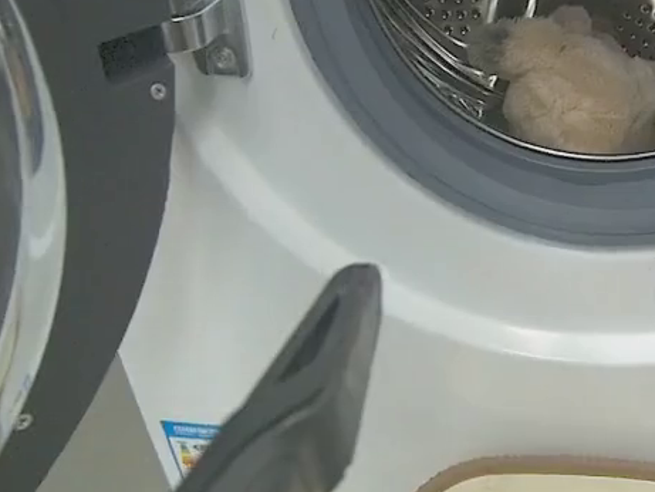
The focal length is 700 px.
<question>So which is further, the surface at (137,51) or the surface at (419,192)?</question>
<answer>the surface at (419,192)</answer>
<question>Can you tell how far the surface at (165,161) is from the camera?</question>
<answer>roughly 14.3 inches</answer>
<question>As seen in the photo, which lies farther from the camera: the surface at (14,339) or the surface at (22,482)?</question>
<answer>the surface at (22,482)</answer>
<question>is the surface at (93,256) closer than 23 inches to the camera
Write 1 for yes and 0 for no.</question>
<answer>1</answer>
